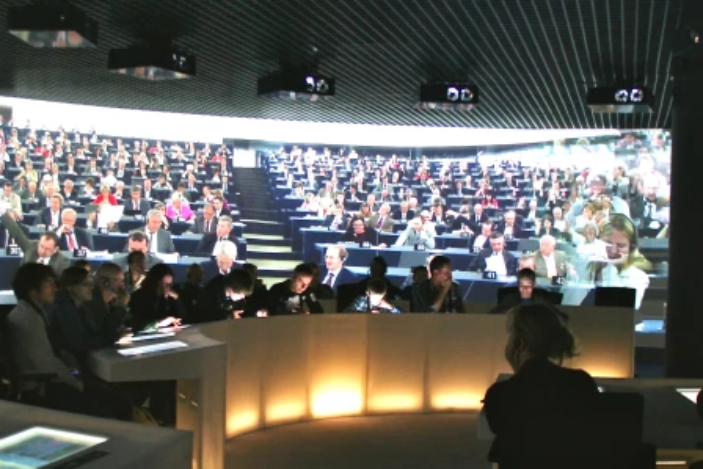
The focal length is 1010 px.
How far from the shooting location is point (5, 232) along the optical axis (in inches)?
504

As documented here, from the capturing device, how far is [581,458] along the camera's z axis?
3.46 m

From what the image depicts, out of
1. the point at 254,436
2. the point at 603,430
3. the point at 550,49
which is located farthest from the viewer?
the point at 550,49

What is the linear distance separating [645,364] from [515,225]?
2.95 m

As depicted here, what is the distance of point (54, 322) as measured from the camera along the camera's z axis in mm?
5927

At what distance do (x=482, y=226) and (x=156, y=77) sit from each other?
7355 mm

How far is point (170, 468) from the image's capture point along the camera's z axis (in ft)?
9.58

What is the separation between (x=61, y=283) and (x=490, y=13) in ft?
13.7

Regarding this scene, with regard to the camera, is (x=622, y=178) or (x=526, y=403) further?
(x=622, y=178)

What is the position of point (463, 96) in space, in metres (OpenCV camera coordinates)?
(1.18, -1.45, 10.68)

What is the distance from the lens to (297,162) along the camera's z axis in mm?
15623

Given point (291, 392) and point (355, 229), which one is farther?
point (355, 229)

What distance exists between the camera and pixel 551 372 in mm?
3603

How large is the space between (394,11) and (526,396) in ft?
17.1

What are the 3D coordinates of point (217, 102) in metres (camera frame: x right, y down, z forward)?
(-1.83, -1.79, 13.71)

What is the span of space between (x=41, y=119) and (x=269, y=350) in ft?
23.5

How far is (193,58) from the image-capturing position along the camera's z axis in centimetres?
952

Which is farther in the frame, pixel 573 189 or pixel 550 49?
pixel 573 189

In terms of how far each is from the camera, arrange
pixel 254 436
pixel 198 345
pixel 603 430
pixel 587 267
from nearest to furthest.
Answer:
pixel 603 430, pixel 198 345, pixel 254 436, pixel 587 267

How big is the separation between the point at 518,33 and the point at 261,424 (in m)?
4.14

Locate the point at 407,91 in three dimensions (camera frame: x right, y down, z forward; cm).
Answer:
(67, -173, 1230)

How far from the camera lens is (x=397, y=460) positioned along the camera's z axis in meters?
6.93

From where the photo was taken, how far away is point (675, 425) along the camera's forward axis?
13.6ft
